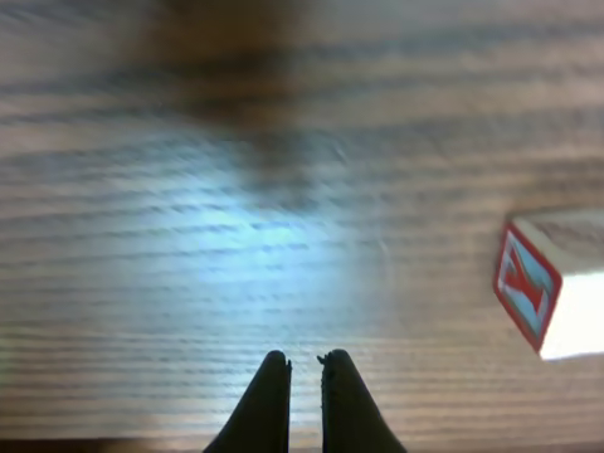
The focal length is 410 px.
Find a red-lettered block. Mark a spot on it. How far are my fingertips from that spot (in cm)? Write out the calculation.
Where the fingertips would meet: at (296, 372), depth ≈ 9.5 cm
Red-lettered block: at (585, 282), depth ≈ 10.2 cm
Forward = object depth − fingertip depth = 10.2 − 9.5 = 0.7 cm
Right of the fingertips ≈ 7.3 cm
Down from the fingertips ≈ -2.0 cm
Distance = √(forward² + right² + down²) = √(0.7² + 7.3² + (-2.0)²) = 7.6 cm
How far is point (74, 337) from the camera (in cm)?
13.9
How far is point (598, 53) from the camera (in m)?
0.10
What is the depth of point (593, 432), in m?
0.20
